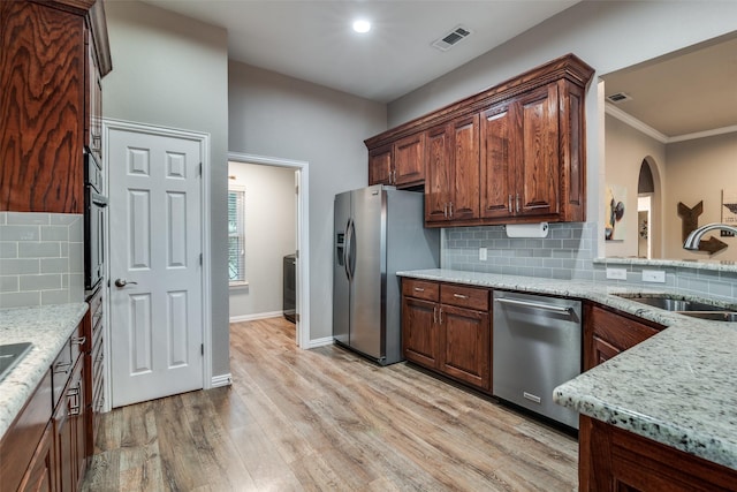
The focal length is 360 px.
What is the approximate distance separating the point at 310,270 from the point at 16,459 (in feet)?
10.4

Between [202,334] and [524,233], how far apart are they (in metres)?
2.75

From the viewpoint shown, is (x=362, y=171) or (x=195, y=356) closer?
(x=195, y=356)

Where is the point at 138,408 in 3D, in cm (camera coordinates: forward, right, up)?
(258, -166, -117)

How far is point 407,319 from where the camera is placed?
3.44 metres

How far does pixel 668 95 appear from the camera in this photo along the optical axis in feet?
12.7

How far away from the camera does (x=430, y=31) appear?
306 centimetres

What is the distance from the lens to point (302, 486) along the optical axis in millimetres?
1780

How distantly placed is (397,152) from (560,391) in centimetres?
348

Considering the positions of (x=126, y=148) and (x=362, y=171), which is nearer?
(x=126, y=148)

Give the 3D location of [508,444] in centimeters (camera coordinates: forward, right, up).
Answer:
(212, 83, -118)

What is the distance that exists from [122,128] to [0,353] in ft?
6.60

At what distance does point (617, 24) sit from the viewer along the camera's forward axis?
249 centimetres

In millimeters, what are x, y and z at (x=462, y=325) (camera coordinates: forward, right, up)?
(2879, 757, -640)

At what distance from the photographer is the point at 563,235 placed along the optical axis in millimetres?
2842

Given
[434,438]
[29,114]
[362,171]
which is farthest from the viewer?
[362,171]

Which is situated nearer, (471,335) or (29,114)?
(29,114)

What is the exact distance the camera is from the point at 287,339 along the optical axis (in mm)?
4387

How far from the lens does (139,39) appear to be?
2641 millimetres

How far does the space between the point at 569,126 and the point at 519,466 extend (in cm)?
221

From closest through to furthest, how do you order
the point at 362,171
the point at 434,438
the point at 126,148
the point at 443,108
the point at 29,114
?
the point at 29,114 → the point at 434,438 → the point at 126,148 → the point at 443,108 → the point at 362,171

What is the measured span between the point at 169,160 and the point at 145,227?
541 millimetres

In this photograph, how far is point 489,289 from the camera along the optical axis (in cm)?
265
